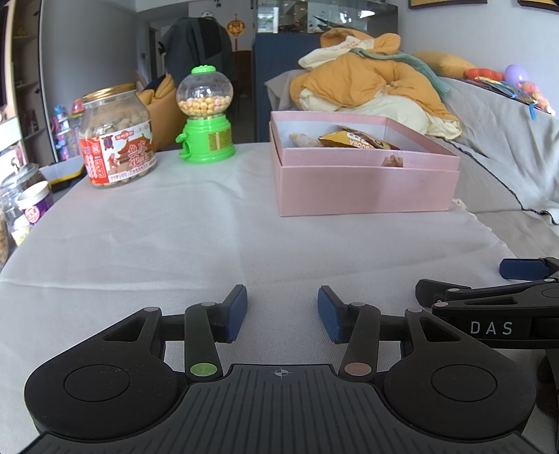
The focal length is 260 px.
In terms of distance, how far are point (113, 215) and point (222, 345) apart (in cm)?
20.7

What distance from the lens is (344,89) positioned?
0.89 meters

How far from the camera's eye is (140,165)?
1.064ft

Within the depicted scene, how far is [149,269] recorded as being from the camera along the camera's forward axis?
18.3 centimetres

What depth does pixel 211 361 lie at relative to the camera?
6.4 centimetres

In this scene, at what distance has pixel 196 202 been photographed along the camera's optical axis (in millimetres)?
266

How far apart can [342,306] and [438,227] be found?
184 mm

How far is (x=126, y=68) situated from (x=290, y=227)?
15.618 ft

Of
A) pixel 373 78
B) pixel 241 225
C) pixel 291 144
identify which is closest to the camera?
pixel 241 225

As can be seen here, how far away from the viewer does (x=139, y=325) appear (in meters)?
0.08

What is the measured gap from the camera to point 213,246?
20.7 cm

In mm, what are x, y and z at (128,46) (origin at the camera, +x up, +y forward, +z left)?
(3211, 3122, 2648)

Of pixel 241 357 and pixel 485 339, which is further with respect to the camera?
pixel 241 357

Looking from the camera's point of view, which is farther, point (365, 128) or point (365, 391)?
point (365, 128)

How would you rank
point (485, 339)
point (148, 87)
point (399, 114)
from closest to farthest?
point (485, 339) → point (399, 114) → point (148, 87)

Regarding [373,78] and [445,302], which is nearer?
[445,302]

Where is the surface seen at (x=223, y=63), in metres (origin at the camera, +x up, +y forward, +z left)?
(0.927, 1.216, 0.317)

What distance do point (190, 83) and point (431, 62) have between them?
111.8cm

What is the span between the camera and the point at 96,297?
0.506 ft

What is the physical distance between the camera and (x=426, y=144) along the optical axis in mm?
285

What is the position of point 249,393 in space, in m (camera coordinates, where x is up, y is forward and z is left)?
(-0.038, 0.052, 0.007)

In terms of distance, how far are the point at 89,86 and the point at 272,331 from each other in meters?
3.85

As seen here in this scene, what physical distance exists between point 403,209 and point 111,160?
0.36 meters
